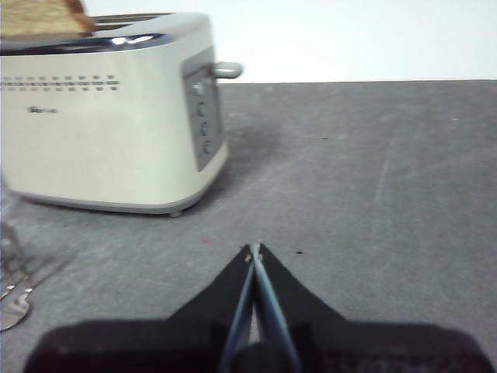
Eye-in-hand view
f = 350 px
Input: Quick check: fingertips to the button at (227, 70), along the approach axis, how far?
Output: 266 mm.
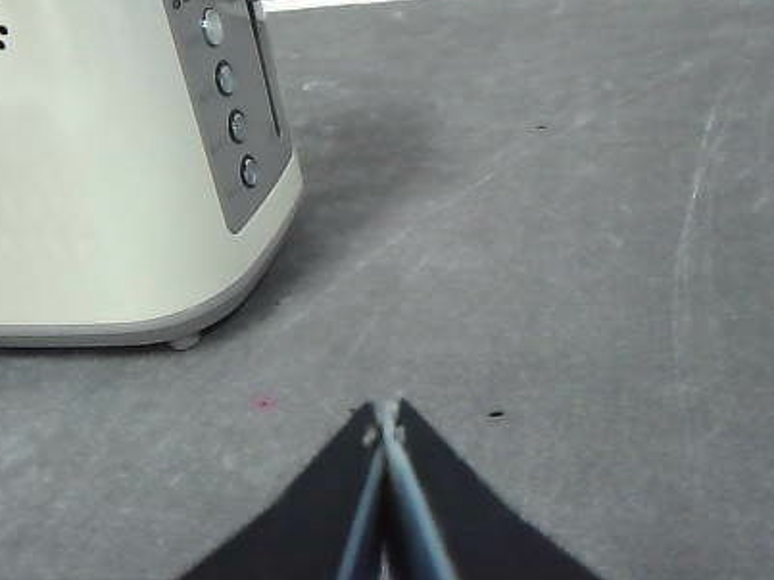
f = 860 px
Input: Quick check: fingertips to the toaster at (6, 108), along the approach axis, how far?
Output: 197 mm.
